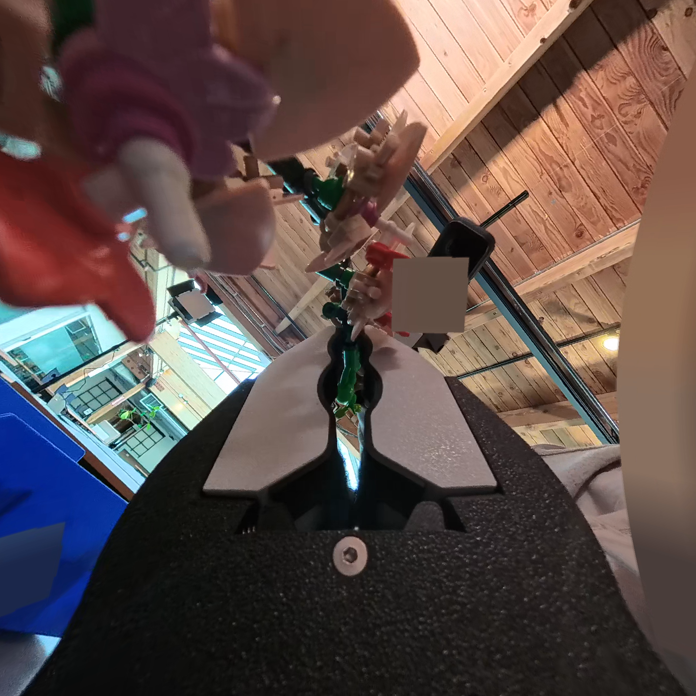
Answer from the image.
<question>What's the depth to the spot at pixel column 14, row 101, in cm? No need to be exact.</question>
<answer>Roughly 4 cm from the viewpoint.</answer>
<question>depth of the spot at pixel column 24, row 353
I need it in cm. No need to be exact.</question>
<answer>Roughly 472 cm from the viewpoint.</answer>
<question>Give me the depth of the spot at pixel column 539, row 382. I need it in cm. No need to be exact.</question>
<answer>Maybe 291 cm.</answer>
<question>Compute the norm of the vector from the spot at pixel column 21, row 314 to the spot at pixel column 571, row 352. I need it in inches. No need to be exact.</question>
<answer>It's about 296 in.</answer>
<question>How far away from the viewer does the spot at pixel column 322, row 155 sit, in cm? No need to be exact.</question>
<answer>I'd say 303 cm.</answer>
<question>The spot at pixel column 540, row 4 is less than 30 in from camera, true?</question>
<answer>no</answer>
